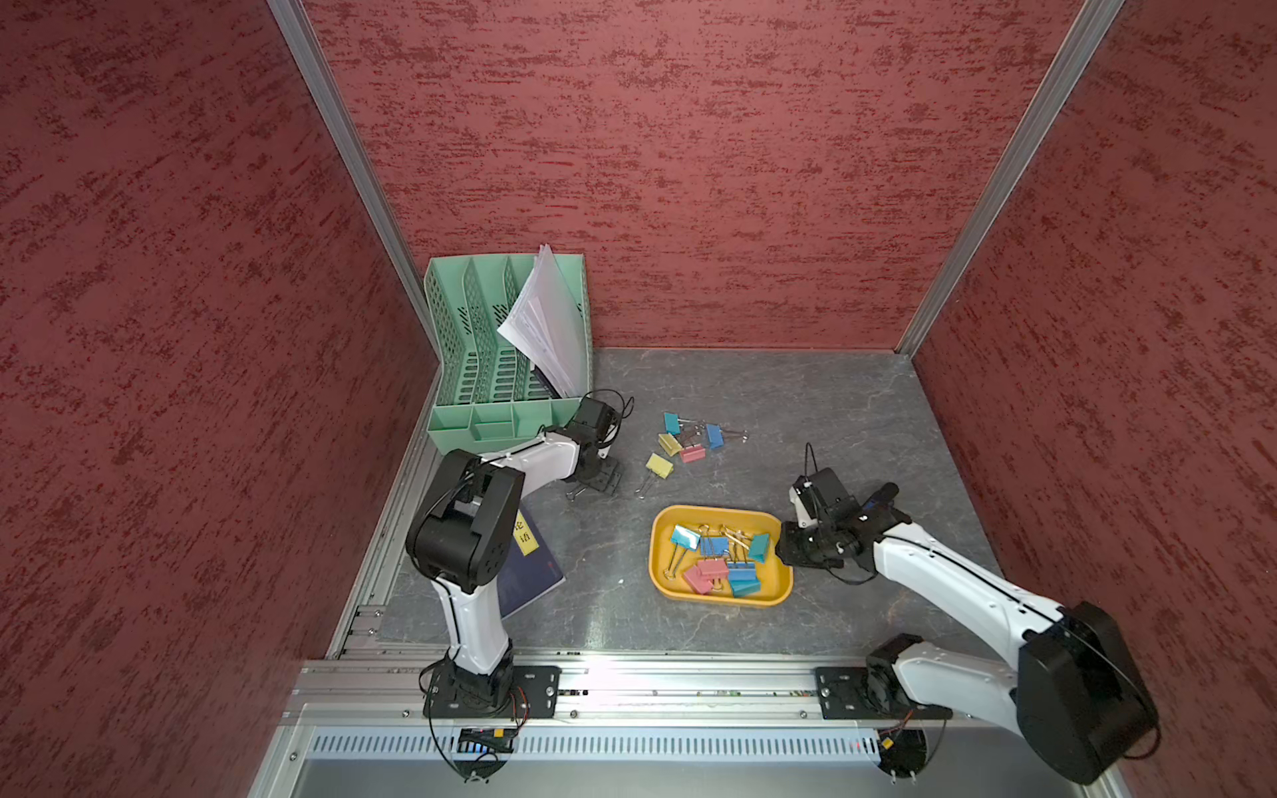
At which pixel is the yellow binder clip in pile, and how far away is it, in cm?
(667, 442), 103.4 cm
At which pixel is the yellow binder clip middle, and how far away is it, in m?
(658, 465), 1.005 m
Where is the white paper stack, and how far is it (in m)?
(548, 324), 0.961 m
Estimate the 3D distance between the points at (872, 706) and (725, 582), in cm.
27.8
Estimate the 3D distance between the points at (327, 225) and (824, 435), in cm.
104.5
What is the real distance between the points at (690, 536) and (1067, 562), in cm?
61.7
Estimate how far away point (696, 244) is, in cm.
102.9
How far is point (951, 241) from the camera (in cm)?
103.0
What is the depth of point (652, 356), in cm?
122.5
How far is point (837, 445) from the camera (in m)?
1.060
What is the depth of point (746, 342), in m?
1.258
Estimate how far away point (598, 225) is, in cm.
99.7
